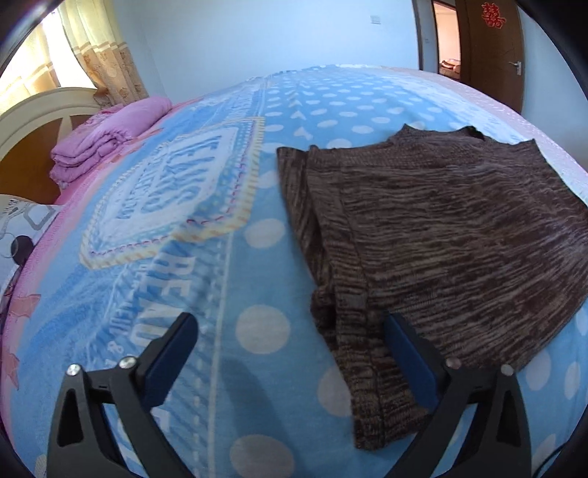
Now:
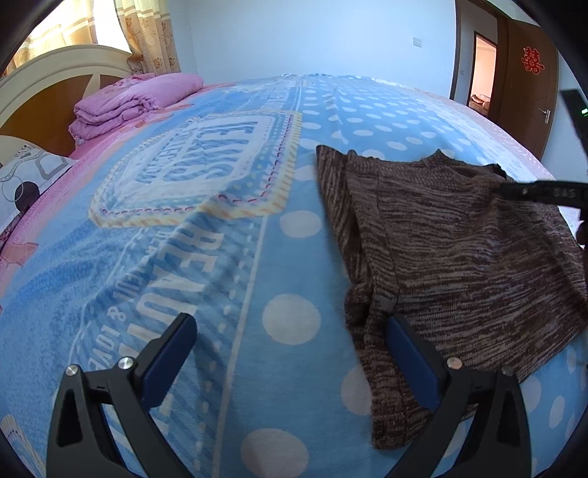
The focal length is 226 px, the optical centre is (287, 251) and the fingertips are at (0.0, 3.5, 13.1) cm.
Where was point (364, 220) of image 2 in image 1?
[324, 218]
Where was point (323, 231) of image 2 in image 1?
[287, 236]
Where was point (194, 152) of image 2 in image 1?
[166, 178]
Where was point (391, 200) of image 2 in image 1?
[355, 191]
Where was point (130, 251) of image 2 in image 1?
[118, 288]
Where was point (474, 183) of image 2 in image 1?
[449, 151]
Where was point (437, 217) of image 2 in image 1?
[407, 198]
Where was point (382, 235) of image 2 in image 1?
[345, 230]
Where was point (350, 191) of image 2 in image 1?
[310, 190]
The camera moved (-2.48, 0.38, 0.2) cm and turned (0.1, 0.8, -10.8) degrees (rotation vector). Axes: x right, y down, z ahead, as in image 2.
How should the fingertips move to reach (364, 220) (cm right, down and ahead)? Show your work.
In image 1: (324, 218)
Lens distortion: small
Corrected for the turn = (324, 218) rotated by (-0.1, -0.8, 10.8) degrees = (326, 226)
Disparity in x = 326 - 364 = -38 px
Pixels from centre = 326 - 287 = 39 px
Depth = (focal length · move right - pixels from centre · move ahead) / disparity = (226 · (-2.48) - 39 · 0.2) / (-38) = (-560.48 - 7.8) / (-38) = -568.28 / (-38) = 15.0 cm
Right of the camera ≈ 5.4 cm
Down from the camera ≈ -2.1 cm
From the fingertips = (right, down, depth) - fingertips = (5.4, -2.1, 15.0) - (0.0, 3.5, 13.1) = (5.4, -5.6, 1.9) cm
If I closed now, would that point be between the fingertips? no
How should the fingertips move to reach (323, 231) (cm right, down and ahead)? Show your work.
In image 1: (287, 236)
Lens distortion: small
Corrected for the turn = (287, 236) rotated by (-0.1, -0.8, 10.8) degrees = (287, 236)
Disparity in x = 287 - 323 = -36 px
Pixels from centre = 287 - 287 = 0 px
Depth = (focal length · move right - pixels from centre · move ahead) / disparity = (226 · (-2.48) - 0 · 0.2) / (-36) = (-560.48 - 0) / (-36) = -560.48 / (-36) = 15.6 cm
Right of the camera = (x - centre x) · depth / focal length = (323 - 287) · 15.6 / 226 = 2.5 cm
Down from the camera = (y - centre y) · depth / focal length = (231 - 251) · 15.6 / 226 = -1.4 cm
From the fingertips = (right, down, depth) - fingertips = (2.5, -1.4, 15.6) - (0.0, 3.5, 13.1) = (2.5, -4.9, 2.5) cm
If I closed now, would that point be between the fingertips? no
